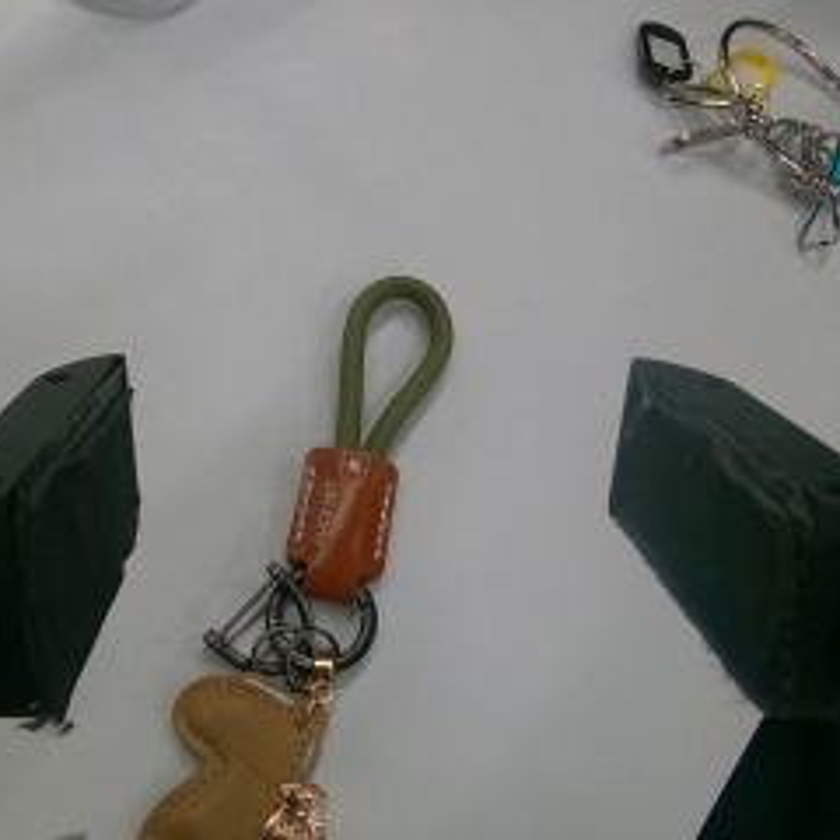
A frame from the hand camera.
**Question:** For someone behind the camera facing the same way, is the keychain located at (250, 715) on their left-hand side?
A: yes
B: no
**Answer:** A

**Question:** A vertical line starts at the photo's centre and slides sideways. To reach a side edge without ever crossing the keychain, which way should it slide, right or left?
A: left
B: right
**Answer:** B

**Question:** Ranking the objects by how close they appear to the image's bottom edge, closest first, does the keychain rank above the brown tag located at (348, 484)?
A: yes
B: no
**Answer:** A

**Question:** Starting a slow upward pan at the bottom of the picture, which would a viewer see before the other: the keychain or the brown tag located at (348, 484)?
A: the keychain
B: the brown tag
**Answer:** A

